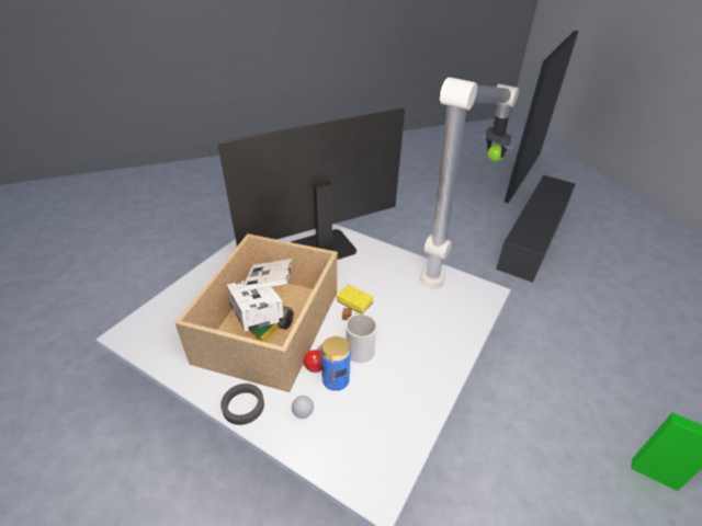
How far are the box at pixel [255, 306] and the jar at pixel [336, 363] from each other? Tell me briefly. Around 0.25 metres, point to point.
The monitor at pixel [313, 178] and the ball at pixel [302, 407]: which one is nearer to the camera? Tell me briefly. The ball sits closer.
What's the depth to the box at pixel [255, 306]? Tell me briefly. 1.13 metres or so.
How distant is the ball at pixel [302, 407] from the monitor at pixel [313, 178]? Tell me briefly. I'd say 0.72 metres.
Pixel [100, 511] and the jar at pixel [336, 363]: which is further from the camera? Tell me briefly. Farther: pixel [100, 511]
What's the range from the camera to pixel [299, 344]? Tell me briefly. I'd estimate 1.17 metres.
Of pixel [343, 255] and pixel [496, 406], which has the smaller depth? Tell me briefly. The closer one is pixel [343, 255].
